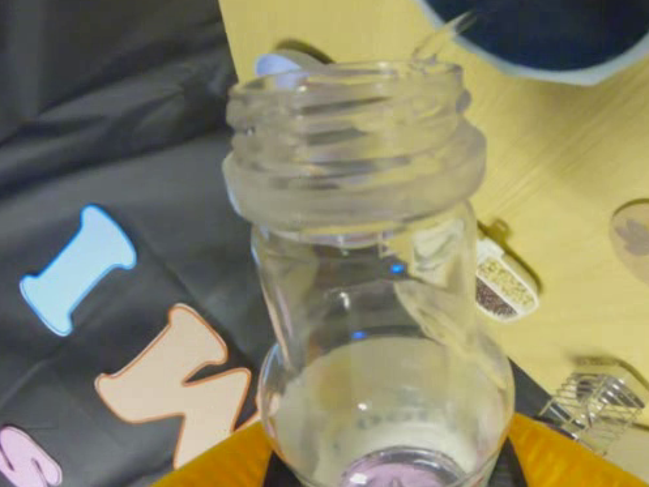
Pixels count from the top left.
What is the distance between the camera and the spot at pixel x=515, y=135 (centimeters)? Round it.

26 cm

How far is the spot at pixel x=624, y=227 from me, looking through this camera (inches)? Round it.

9 in

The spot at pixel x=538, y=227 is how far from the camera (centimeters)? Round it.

30 cm

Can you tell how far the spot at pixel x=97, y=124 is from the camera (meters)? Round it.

0.82 m

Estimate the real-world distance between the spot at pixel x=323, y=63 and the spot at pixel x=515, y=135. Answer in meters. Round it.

0.22 m

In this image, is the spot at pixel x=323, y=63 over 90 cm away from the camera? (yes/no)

no

